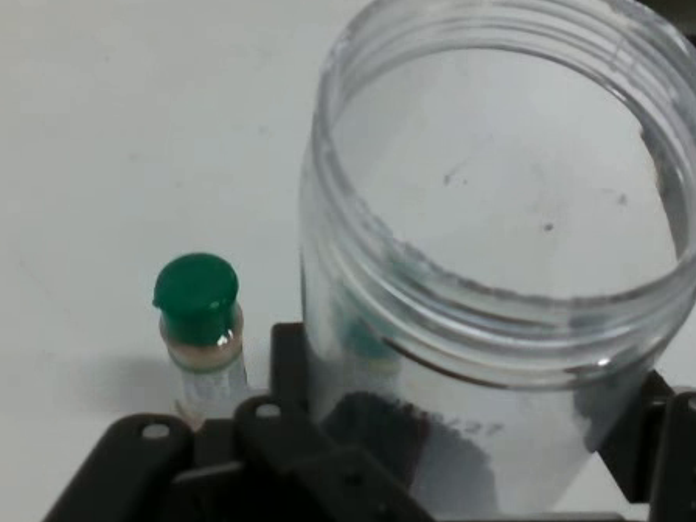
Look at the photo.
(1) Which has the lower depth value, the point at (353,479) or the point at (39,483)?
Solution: point at (353,479)
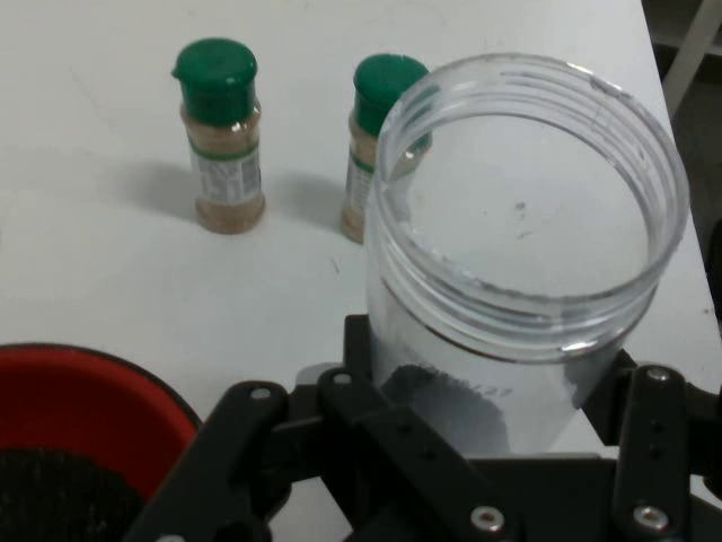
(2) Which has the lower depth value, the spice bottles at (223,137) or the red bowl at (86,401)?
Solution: red bowl
